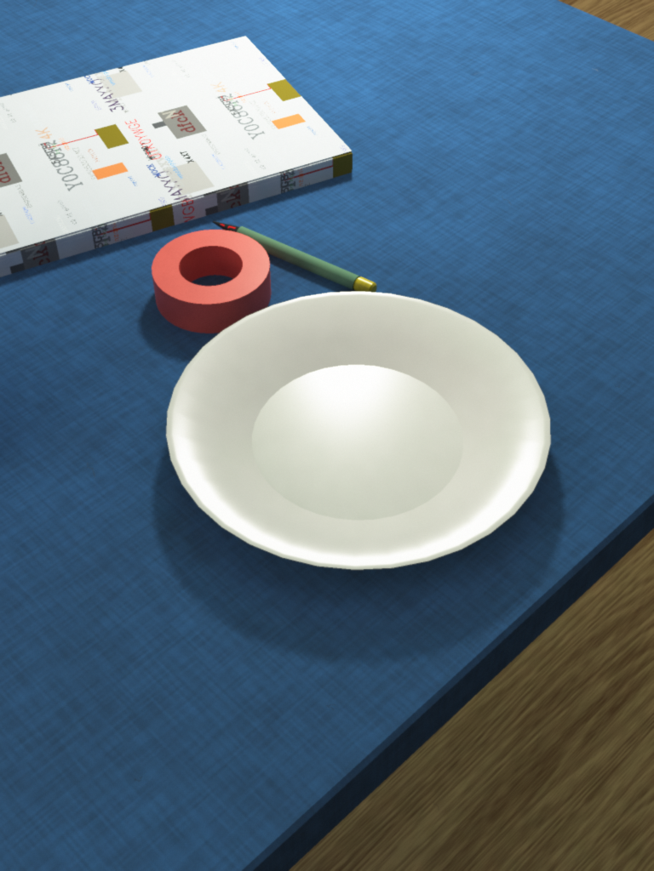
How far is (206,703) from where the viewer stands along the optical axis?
1.451 ft

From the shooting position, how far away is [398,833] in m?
1.178

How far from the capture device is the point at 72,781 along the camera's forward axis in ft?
1.382

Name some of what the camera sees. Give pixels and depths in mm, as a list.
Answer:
- plate (358, 430): 533 mm

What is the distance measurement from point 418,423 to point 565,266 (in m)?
0.144

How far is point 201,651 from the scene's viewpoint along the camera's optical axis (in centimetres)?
45.8

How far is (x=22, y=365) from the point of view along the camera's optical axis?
569mm

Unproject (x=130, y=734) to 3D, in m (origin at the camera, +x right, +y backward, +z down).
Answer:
(-0.072, -0.434, 0.110)

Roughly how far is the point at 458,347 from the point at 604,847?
2.584 ft

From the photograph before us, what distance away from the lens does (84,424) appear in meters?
0.542

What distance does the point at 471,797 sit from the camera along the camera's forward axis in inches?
47.38

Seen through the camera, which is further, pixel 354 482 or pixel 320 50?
pixel 320 50

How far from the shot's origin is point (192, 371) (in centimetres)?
53.9

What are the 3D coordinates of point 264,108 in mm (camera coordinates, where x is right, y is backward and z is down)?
(-37, -699, -194)

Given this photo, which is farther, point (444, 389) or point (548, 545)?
point (444, 389)

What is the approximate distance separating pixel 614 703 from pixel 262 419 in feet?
2.842

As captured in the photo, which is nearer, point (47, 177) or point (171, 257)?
point (171, 257)

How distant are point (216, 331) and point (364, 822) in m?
0.752
